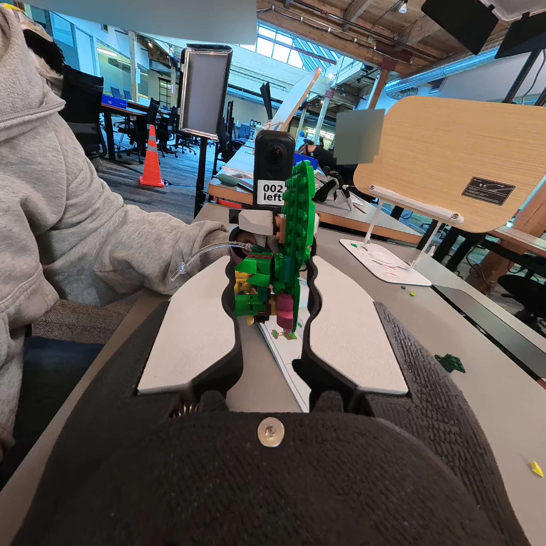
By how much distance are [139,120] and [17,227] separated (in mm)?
4913

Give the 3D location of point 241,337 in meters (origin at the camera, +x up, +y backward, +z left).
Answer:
(-0.078, -0.276, 0.038)

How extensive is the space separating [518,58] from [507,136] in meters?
5.133

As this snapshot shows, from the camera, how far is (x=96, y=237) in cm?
28.0

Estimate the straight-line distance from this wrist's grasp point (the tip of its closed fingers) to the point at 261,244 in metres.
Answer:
0.063

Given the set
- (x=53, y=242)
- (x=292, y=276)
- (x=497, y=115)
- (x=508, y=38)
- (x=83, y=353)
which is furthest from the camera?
(x=508, y=38)

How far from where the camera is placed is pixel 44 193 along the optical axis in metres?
0.218

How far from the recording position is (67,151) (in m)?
0.240

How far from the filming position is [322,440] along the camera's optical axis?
4.8cm

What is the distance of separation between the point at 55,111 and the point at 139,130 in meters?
4.814

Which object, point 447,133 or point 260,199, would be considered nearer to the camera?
point 260,199

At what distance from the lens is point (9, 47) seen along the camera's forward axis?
17.3cm

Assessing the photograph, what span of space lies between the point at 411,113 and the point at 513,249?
6.159ft

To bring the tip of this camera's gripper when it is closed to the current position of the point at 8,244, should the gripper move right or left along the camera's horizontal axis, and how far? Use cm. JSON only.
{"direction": "left", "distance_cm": 21.3}

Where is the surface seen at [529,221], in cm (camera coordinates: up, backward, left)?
(46.8, -209.9, -235.2)

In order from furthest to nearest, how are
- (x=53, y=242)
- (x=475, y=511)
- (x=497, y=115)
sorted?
(x=497, y=115)
(x=53, y=242)
(x=475, y=511)

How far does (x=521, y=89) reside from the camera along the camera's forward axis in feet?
11.278

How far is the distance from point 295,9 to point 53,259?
664.8 centimetres

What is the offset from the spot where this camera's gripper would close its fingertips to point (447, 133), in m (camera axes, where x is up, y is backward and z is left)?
(0.294, -0.351, -0.378)

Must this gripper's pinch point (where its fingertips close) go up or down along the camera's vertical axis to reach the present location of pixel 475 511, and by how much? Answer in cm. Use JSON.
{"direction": "down", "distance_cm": 5.0}

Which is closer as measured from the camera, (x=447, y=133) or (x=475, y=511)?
(x=475, y=511)

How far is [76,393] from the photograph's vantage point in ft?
0.604

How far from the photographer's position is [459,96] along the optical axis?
4382 millimetres

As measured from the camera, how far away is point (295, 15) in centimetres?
453.5

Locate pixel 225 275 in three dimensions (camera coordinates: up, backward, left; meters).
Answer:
(-0.001, -0.108, 0.022)

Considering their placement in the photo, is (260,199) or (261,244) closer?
(261,244)

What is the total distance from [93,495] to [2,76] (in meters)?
0.276
